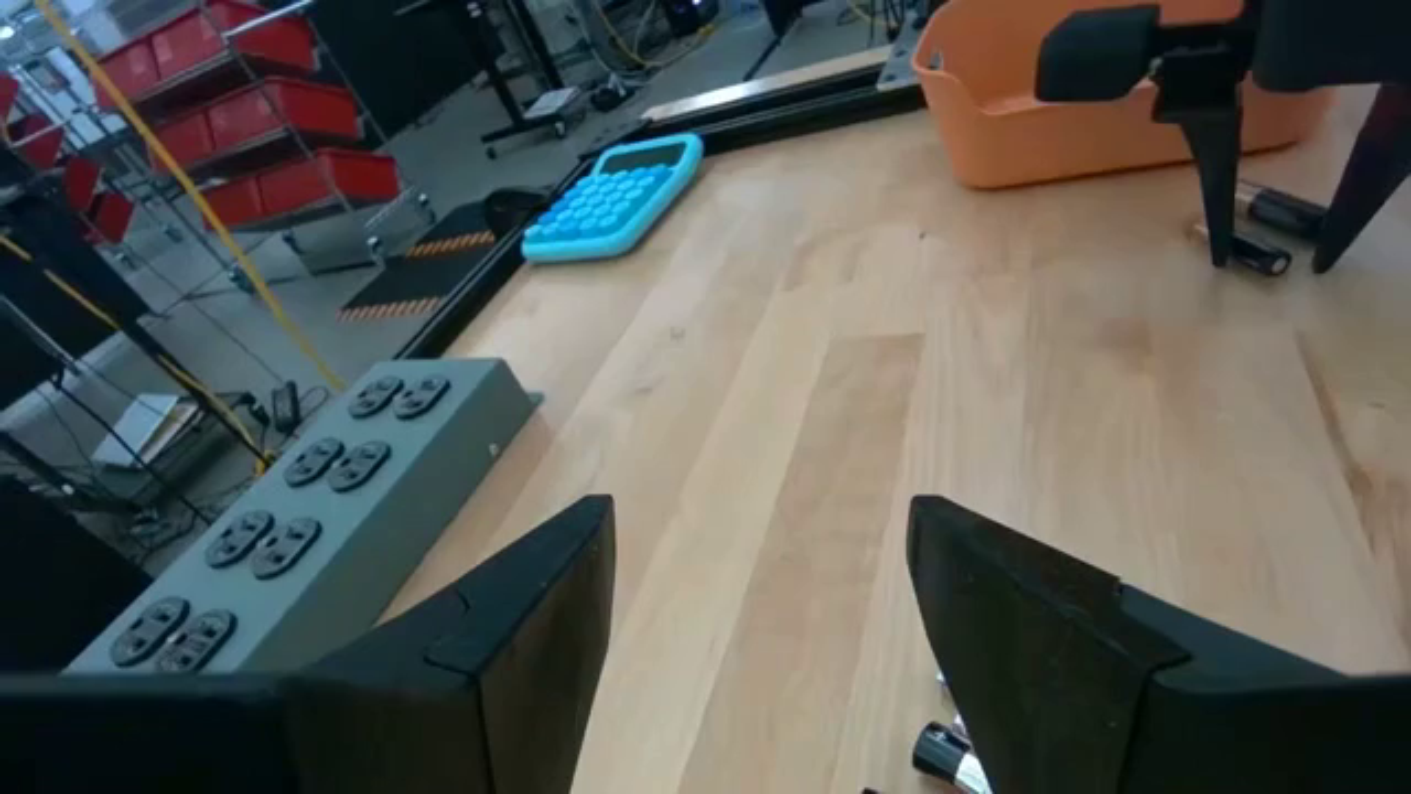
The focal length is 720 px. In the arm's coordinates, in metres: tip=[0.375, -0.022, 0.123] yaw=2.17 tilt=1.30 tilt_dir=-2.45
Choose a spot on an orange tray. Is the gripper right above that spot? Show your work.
Orange tray: pixel (1059, 122)
Going straight down, the gripper lands: below the picture
Gap right in the picture ≈ 0.158 m
Gap up in the picture ≈ 0.318 m
Picture right, in the arm's axes = (cos(yaw), sin(yaw)) = (cos(2.17), sin(2.17)) = (-0.564, 0.826)
Picture up, in the arm's axes = (-sin(yaw), cos(yaw)) = (-0.826, -0.564)
Move = gap right × picture right + gap up × picture up = 0.158 × (-0.564, 0.826) + 0.318 × (-0.826, -0.564) = (-0.352, -0.049) m
Target = tip + move = (0.375, -0.022) + (-0.352, -0.049) = (0.023, -0.071) m
Distance to move = √((-0.352)² + (-0.049)²) = 0.355 m
Lined up (within 0.02 m)? 0.355 ≥ 0.02, so no
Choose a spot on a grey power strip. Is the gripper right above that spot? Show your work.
Grey power strip: pixel (309, 497)
Going straight down, the gripper lands: below the picture
Gap right in the picture ≈ -0.257 m
Gap up in the picture ≈ 0.183 m
Picture right, in the arm's axes = (cos(yaw), sin(yaw)) = (cos(2.17), sin(2.17)) = (-0.564, 0.826)
Picture up, in the arm's axes = (-sin(yaw), cos(yaw)) = (-0.826, -0.564)
Move = gap right × picture right + gap up × picture up = -0.257 × (-0.564, 0.826) + 0.183 × (-0.826, -0.564) = (-0.006, -0.315) m
Target = tip + move = (0.375, -0.022) + (-0.006, -0.315) = (0.369, -0.337) m
Distance to move = √((-0.006)² + (-0.315)²) = 0.315 m
Lined up (within 0.02 m)? 0.315 ≥ 0.02, so no
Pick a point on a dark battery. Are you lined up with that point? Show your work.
Dark battery: pixel (1259, 252)
Going straight down, the gripper lands: below the picture
Gap right in the picture ≈ 0.191 m
Gap up in the picture ≈ 0.196 m
Picture right, in the arm's axes = (cos(yaw), sin(yaw)) = (cos(2.17), sin(2.17)) = (-0.564, 0.826)
Picture up, in the arm's axes = (-sin(yaw), cos(yaw)) = (-0.826, -0.564)
Move = gap right × picture right + gap up × picture up = 0.191 × (-0.564, 0.826) + 0.196 × (-0.826, -0.564) = (-0.270, 0.047) m
Target = tip + move = (0.375, -0.022) + (-0.270, 0.047) = (0.105, 0.025) m
Distance to move = √((-0.270)² + 0.047²) = 0.274 m
Lined up (within 0.02 m)? 0.274 ≥ 0.02, so no
